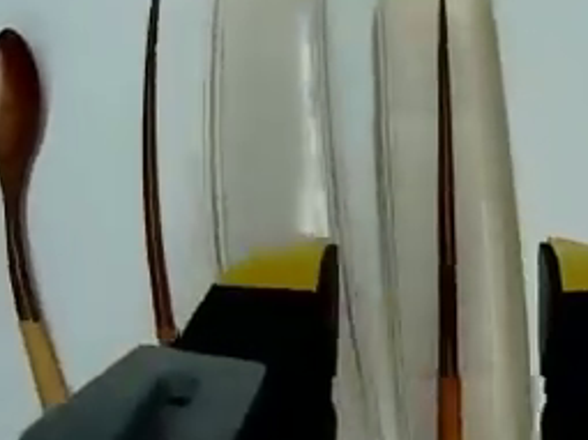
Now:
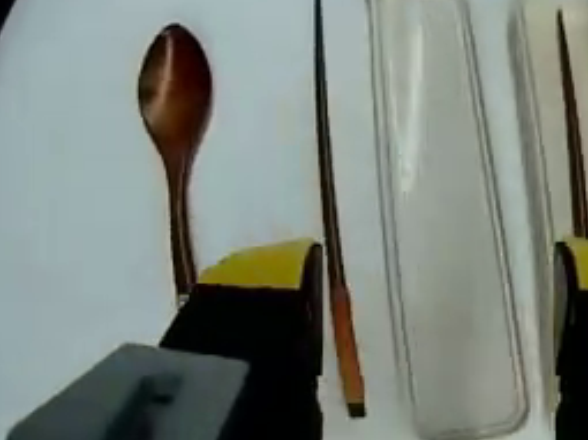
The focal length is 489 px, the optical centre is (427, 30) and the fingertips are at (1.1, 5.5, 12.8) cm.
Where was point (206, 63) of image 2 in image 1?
[37, 72]
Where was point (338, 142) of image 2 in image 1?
[165, 152]
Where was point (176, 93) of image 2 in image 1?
[9, 107]
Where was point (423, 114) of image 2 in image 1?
[259, 122]
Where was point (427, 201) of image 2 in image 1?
[260, 219]
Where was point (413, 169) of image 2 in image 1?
[244, 184]
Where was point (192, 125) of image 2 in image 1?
[26, 141]
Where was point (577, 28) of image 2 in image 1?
[459, 17]
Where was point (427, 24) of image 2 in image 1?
[273, 15]
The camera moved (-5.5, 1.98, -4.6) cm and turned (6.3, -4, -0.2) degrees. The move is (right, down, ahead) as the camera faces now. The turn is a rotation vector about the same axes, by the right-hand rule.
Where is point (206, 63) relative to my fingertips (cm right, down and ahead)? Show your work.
In image 1: (37, 72)
Lens distortion: too large to triangulate
Depth by eye ≈ 22.4 cm
Right of the camera ≈ -10.9 cm
Down from the camera ≈ 1.7 cm
From the fingertips = (right, down, depth) − fingertips = (-10.9, 1.7, 22.4) − (1.1, 5.5, 12.8) = (-12.0, -3.8, 9.6) cm
If I closed now, would that point be between the fingertips? no
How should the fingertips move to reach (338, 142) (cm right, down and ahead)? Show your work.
In image 1: (165, 152)
Lens distortion: too large to triangulate
Depth by eye ≈ 22.7 cm
Right of the camera ≈ -4.3 cm
Down from the camera ≈ 5.4 cm
From the fingertips = (right, down, depth) − fingertips = (-4.3, 5.4, 22.7) − (1.1, 5.5, 12.8) = (-5.4, -0.1, 9.9) cm
If I closed now, would that point be between the fingertips? no
